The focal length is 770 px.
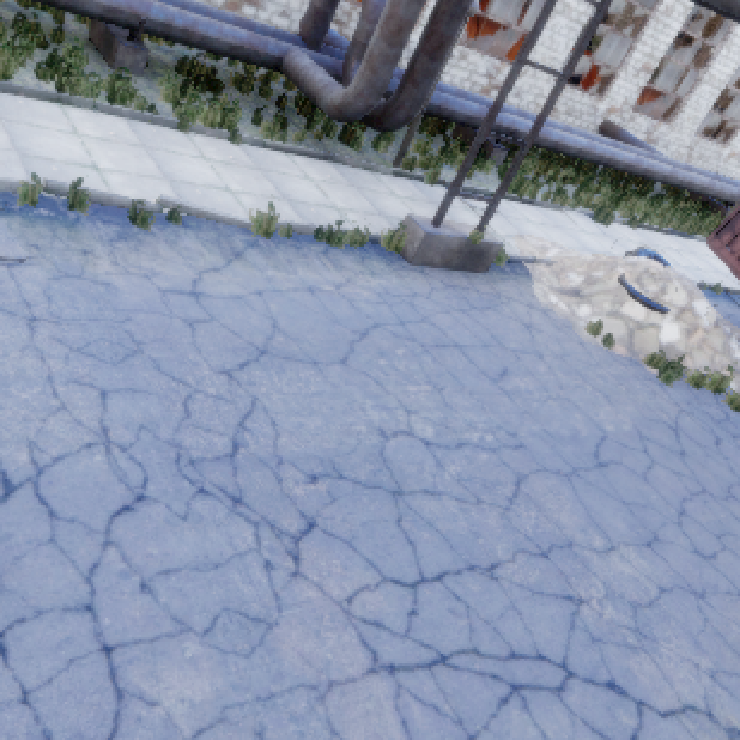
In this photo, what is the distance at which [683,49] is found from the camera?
44687mm

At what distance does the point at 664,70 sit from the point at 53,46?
4146cm

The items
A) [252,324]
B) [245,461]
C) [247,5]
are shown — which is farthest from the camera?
[247,5]

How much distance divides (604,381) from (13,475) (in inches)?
336

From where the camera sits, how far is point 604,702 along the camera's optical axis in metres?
6.19

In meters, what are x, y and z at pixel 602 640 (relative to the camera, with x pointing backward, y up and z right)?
(-6.78, -2.36, 2.02)

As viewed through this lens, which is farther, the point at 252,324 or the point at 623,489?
the point at 623,489

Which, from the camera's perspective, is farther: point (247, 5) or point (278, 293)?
point (247, 5)

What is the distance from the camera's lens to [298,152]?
1394 centimetres

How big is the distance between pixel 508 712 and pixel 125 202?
23.5ft

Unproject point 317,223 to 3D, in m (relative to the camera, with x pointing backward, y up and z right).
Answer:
(-11.71, 2.24, -0.82)

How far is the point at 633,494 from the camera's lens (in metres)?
9.11

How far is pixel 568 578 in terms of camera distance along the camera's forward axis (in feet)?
23.9

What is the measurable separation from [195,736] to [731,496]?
8070 mm

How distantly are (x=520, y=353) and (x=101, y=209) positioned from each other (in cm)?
596

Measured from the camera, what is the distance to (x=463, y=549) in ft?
22.9

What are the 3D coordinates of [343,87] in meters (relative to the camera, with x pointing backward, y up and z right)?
(-14.03, 5.20, -0.50)

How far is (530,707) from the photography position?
5.82 metres

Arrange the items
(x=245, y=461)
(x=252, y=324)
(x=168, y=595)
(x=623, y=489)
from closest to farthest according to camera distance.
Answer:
(x=168, y=595) → (x=245, y=461) → (x=252, y=324) → (x=623, y=489)

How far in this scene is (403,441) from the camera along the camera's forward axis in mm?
7945

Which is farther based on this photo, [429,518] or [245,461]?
[429,518]

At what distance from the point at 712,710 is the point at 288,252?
7136mm

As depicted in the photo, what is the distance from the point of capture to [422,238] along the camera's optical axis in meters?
11.7
